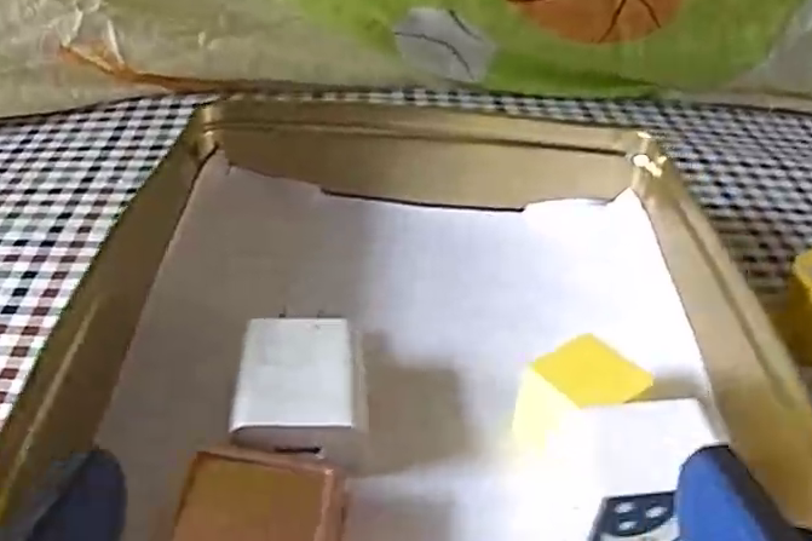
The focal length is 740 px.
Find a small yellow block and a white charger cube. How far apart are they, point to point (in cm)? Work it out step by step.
Small yellow block: pixel (576, 375), depth: about 20.5 cm
White charger cube: pixel (300, 375), depth: about 20.5 cm
Offset in the image plane: about 7.8 cm
Depth offset = 20.5 - 20.5 = 0.0 cm
Total distance = sqrt(offset in the image plane^2 + depth offset^2) = sqrt(7.8^2 + 0.0^2) = 7.8 cm
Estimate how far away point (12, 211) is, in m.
0.323
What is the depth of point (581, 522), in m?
0.171
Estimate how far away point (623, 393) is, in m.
0.200
